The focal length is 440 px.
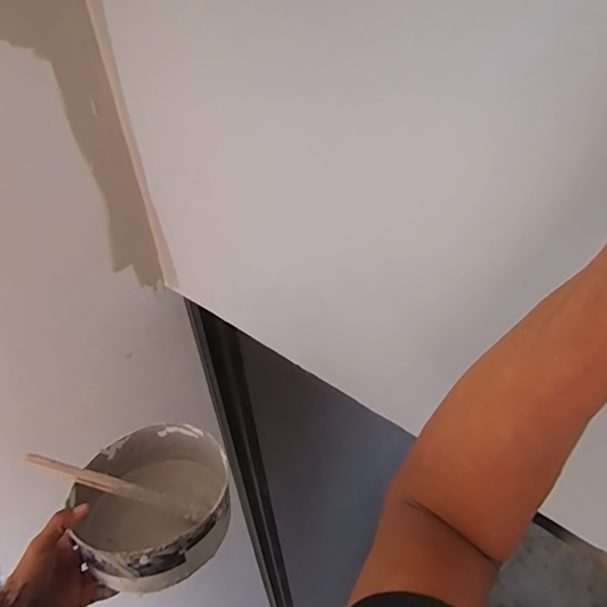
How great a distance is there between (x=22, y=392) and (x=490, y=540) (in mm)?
699

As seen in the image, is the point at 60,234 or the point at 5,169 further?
the point at 60,234

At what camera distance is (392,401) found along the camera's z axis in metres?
0.479

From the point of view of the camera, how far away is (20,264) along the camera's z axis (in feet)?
2.005

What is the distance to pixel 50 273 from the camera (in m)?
0.646

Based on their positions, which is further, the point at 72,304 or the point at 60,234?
the point at 72,304

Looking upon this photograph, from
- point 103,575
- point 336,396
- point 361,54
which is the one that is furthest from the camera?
point 336,396

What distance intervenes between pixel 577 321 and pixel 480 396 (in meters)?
0.075

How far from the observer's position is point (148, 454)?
605 mm

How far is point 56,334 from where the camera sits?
2.283 feet

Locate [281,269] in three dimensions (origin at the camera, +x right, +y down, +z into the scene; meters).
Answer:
(-0.027, -0.041, 0.536)

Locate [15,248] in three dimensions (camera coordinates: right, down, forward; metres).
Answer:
(-0.388, -0.074, 0.594)

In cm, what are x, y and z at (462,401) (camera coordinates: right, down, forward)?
(10.0, 6.2, 27.8)

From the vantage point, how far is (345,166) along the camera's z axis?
1.375ft

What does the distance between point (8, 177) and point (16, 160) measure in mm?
24

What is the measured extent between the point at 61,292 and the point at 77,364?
5.27 inches

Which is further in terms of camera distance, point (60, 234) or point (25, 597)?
point (60, 234)

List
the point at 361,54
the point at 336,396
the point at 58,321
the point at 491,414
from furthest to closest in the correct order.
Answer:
the point at 336,396
the point at 58,321
the point at 361,54
the point at 491,414

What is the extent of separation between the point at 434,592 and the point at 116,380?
66.5cm

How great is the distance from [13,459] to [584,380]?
0.819m

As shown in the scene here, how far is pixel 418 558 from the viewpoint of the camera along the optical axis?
10.57 inches

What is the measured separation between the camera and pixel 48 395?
2.367 ft

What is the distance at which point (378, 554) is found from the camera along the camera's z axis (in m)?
0.290
